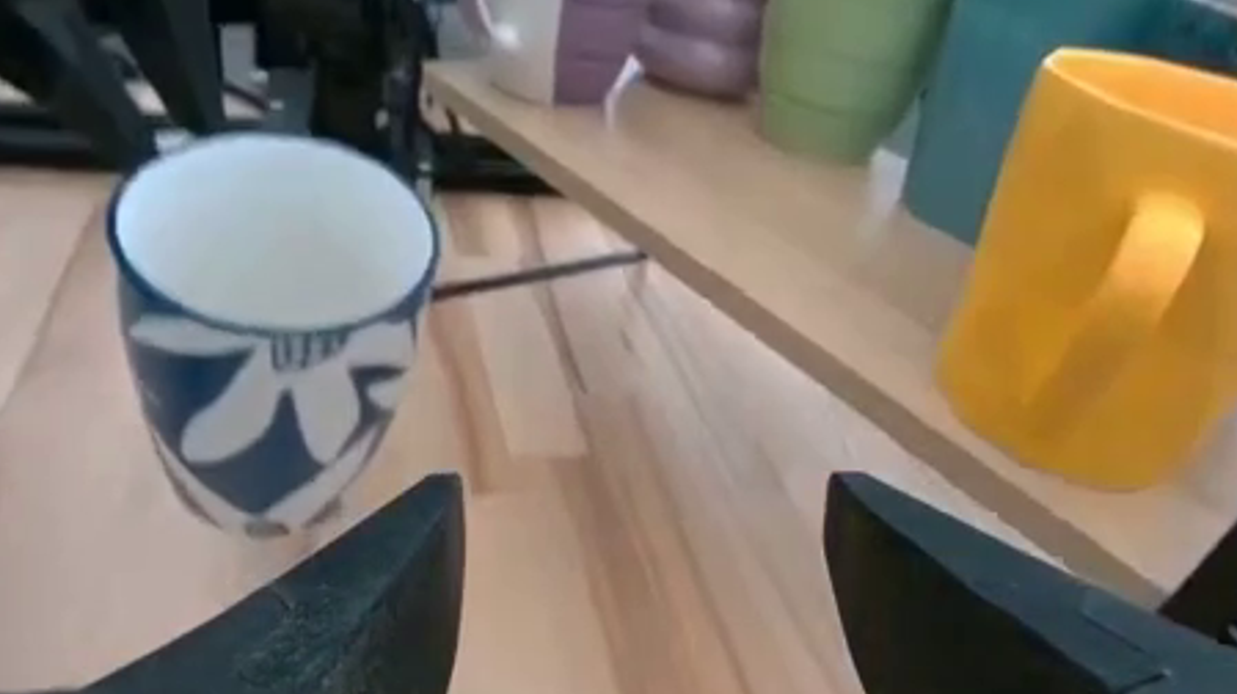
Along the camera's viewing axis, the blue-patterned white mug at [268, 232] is 25.9 cm out.
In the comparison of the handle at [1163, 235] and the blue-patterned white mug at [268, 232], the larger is the blue-patterned white mug.
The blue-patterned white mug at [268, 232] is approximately 8.1 cm in width.
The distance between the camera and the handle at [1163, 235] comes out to 18.7 cm.
